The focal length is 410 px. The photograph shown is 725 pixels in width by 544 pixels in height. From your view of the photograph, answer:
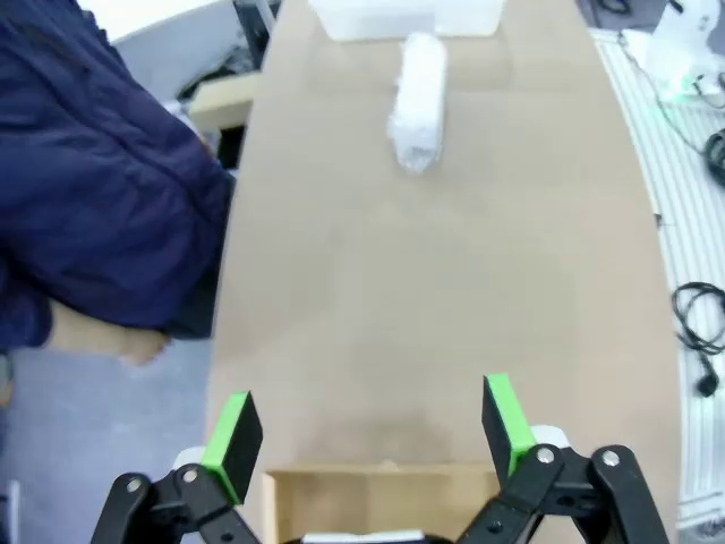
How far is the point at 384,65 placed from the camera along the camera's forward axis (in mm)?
605

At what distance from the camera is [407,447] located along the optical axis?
43.1 centimetres

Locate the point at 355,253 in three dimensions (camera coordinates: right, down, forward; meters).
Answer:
(-0.014, -0.031, 0.511)

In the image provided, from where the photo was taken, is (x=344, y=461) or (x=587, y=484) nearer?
(x=587, y=484)

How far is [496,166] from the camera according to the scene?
0.523 metres

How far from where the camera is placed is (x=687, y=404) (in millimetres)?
497

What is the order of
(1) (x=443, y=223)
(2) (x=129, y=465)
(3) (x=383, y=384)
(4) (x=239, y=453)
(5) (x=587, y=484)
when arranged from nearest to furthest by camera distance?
(5) (x=587, y=484)
(4) (x=239, y=453)
(3) (x=383, y=384)
(1) (x=443, y=223)
(2) (x=129, y=465)

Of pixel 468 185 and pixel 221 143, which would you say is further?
pixel 221 143

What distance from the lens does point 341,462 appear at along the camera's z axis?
17.14 inches

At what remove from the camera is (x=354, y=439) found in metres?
0.442

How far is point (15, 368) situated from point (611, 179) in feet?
8.708

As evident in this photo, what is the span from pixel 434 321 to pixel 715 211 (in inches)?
25.08

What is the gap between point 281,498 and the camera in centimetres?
37.6

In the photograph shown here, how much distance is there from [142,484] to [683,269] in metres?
0.777

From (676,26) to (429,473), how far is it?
92.8cm

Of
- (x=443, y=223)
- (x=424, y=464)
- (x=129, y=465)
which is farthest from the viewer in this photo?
(x=129, y=465)

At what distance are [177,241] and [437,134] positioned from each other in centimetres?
44.6

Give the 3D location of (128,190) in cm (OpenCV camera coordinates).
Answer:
(-34.0, -12.4, 51.2)

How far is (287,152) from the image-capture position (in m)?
0.574

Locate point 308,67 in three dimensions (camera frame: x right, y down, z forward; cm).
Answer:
(-9.7, -35.3, 62.5)

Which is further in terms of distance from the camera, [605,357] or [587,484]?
[605,357]

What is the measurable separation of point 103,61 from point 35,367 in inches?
76.89

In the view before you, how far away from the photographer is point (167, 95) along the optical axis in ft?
6.337
